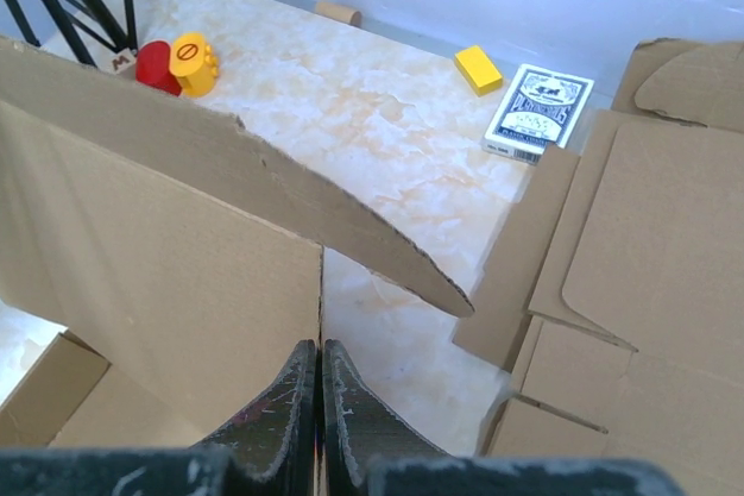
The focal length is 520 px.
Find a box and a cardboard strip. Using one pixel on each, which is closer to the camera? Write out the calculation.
Box: at (547, 96), depth ≈ 44.7 cm
Cardboard strip: at (491, 332), depth ≈ 37.5 cm
Compare the depths: 37.5 < 44.7
Answer: cardboard strip
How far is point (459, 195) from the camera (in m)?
0.445
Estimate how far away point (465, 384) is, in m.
0.378
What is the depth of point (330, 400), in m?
0.100
